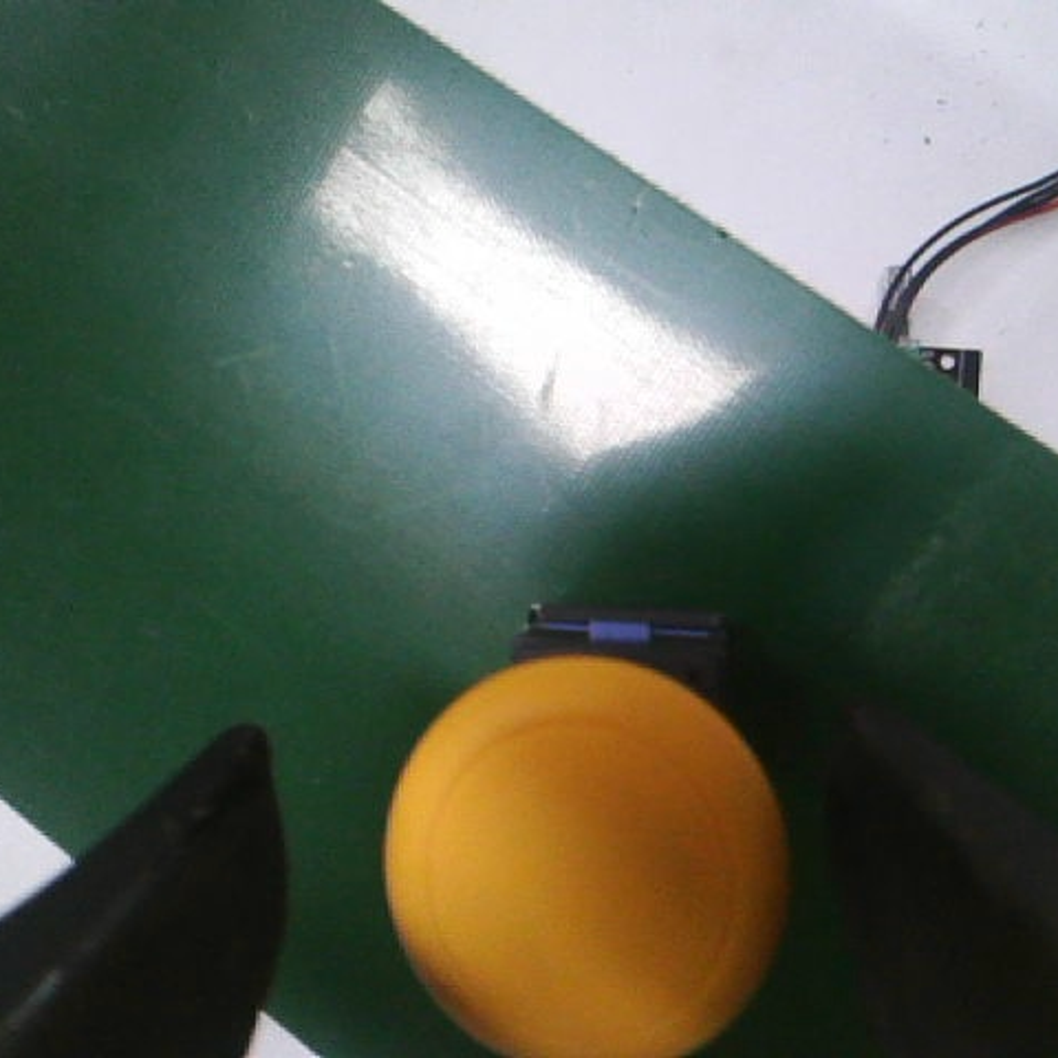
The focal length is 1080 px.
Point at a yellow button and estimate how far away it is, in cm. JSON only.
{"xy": [585, 860], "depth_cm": 10.2}
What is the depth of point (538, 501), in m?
0.176
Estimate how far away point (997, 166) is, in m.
0.234
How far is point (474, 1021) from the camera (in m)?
0.105
